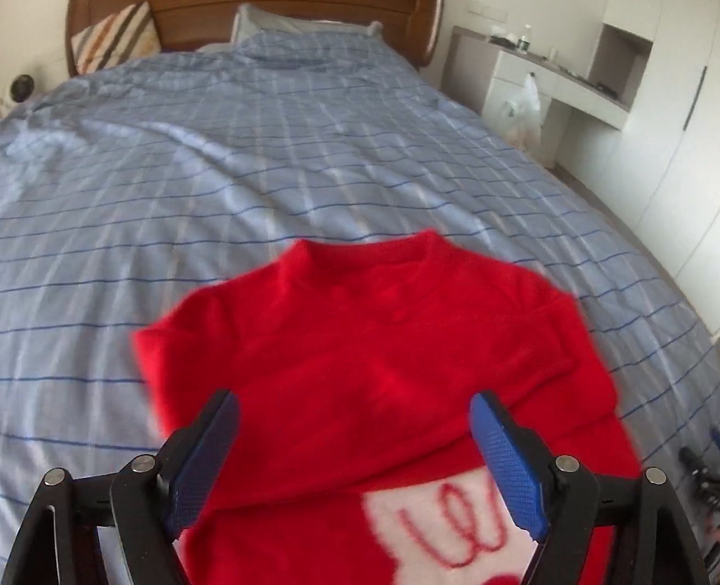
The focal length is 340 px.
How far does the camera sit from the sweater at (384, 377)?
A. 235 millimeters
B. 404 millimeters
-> A.
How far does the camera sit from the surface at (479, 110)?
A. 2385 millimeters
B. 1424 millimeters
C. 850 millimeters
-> B.
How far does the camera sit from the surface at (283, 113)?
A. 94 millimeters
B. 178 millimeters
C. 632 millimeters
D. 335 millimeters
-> C.
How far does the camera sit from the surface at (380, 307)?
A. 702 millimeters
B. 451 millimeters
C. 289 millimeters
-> C.
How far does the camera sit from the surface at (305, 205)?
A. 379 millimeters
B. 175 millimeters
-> A.
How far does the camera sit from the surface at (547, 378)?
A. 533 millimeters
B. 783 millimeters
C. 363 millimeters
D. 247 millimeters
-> D.
